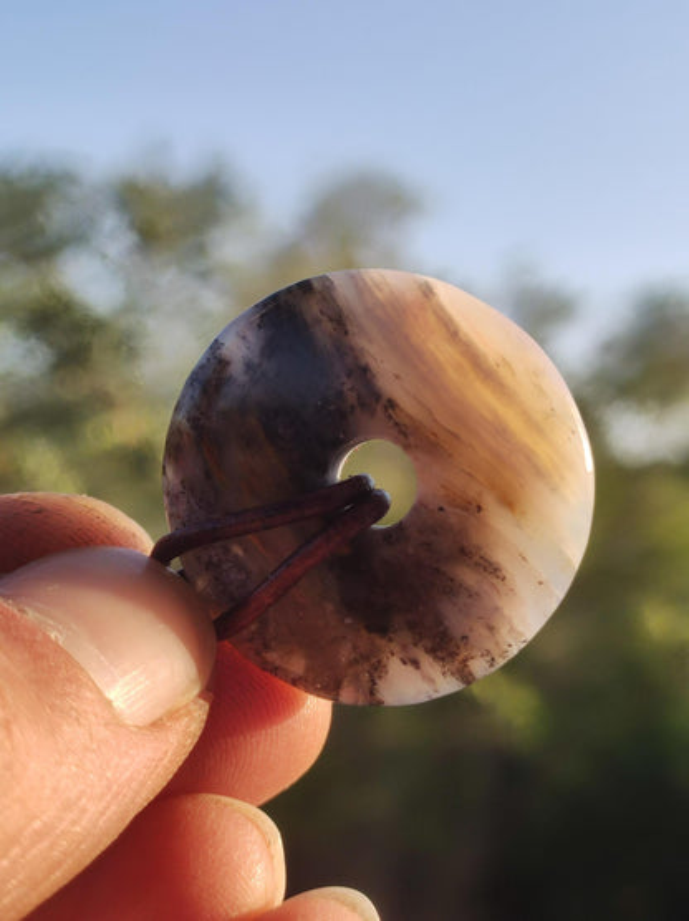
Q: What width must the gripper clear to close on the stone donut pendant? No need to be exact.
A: 4 cm
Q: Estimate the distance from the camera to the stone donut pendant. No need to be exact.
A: 12 cm
